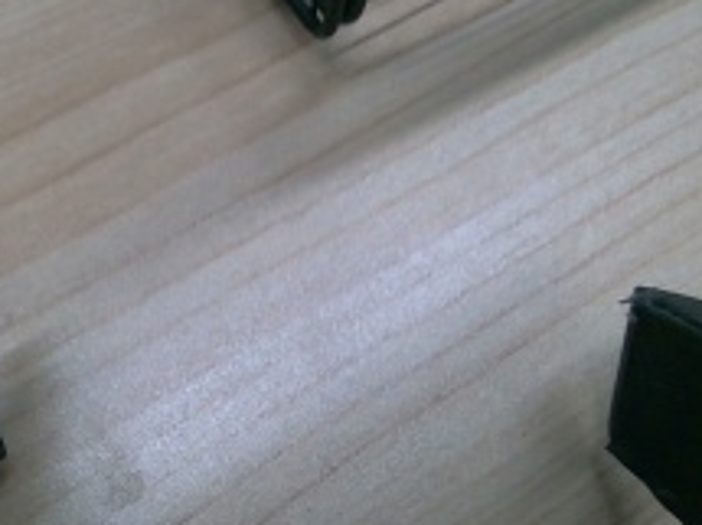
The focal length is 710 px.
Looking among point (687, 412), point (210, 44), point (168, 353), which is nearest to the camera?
point (687, 412)

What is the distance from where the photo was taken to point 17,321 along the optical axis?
10.2 centimetres

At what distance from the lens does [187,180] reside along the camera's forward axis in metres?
0.12

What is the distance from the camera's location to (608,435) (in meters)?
0.11

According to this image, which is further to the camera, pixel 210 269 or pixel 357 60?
pixel 357 60

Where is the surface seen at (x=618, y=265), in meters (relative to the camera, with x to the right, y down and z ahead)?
(0.042, 0.001, 0.123)

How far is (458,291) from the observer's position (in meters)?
0.12

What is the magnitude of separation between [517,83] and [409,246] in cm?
3.9

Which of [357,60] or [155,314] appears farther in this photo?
[357,60]

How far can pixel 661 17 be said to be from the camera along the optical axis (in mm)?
146

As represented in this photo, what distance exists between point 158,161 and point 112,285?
0.077 ft

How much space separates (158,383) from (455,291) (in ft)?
0.16

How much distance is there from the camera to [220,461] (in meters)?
0.10

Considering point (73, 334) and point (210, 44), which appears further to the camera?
point (210, 44)

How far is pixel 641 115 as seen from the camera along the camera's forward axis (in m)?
0.14

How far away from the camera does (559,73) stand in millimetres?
137

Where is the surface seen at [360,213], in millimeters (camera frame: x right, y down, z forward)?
(1, -8, 120)

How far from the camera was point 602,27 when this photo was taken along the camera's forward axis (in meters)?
0.14

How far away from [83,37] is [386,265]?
0.227 feet

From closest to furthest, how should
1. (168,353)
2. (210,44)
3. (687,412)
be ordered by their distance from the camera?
1. (687,412)
2. (168,353)
3. (210,44)

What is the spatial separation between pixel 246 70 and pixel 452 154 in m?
0.04

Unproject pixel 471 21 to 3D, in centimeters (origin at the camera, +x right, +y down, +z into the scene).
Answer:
(2.2, -4.5, 13.9)

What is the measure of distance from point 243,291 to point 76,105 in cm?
4.5
